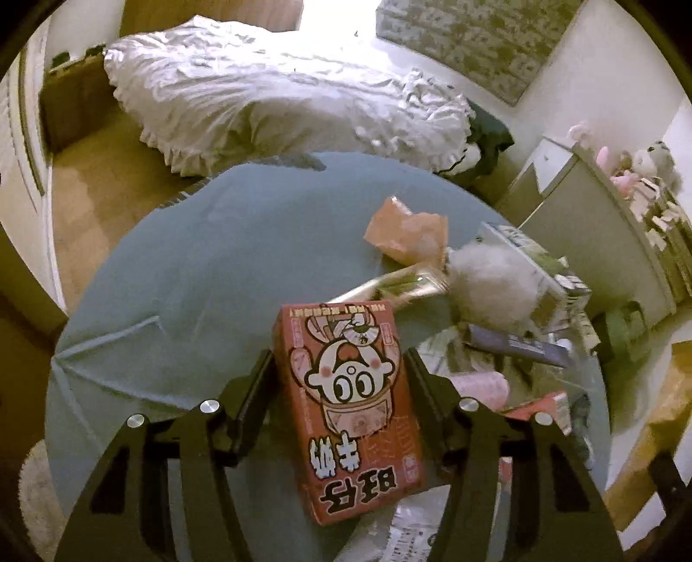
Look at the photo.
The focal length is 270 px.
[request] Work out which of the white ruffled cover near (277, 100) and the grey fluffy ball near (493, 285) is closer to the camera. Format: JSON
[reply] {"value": "grey fluffy ball"}
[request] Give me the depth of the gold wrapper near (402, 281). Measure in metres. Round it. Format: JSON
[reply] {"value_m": 0.17}
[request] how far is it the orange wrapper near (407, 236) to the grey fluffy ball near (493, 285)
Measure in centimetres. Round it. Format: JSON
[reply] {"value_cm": 7}
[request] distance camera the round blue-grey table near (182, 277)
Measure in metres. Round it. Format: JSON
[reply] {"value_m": 0.13}
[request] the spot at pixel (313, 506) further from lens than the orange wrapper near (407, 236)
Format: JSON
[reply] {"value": false}
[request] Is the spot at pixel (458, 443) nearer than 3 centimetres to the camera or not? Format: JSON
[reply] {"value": false}
